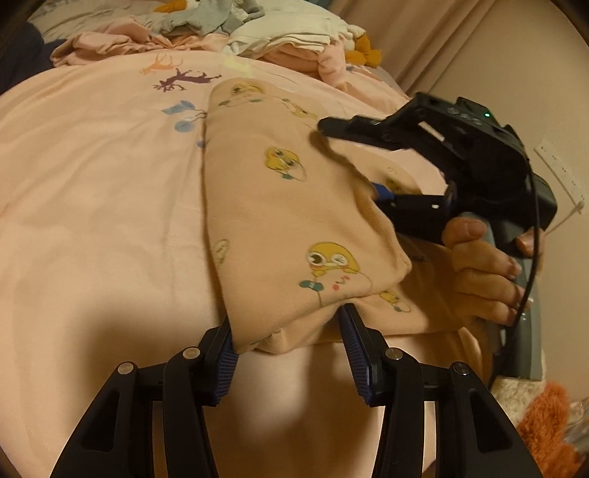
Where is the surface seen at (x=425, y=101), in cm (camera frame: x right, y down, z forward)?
(6.9, -7.4, 9.5)

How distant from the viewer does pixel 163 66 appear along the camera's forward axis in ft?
0.87

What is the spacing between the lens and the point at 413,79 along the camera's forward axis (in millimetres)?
1183

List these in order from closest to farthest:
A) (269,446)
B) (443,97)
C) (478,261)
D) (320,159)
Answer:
1. (269,446)
2. (478,261)
3. (320,159)
4. (443,97)

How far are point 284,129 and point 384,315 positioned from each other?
0.15 meters

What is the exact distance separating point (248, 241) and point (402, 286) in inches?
4.39

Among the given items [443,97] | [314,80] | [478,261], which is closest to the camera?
[478,261]

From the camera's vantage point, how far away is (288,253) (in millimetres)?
112

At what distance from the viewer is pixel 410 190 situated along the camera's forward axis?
0.25 metres

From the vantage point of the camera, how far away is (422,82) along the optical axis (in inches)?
47.26

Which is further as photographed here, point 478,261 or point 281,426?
point 478,261

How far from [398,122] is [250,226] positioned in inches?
4.04

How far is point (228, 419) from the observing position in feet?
0.26

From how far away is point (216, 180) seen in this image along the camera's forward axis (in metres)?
0.14

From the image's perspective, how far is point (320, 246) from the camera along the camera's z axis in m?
0.12

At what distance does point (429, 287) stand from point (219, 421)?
16.7 cm

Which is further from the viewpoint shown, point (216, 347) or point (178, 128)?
point (178, 128)

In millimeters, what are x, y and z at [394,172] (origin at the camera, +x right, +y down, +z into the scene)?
(120, -81, 258)

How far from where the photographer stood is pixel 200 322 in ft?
0.32

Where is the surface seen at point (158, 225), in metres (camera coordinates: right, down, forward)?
(-0.077, -0.008, 0.117)

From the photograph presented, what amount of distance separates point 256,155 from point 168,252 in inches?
3.15

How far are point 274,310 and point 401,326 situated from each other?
88 millimetres
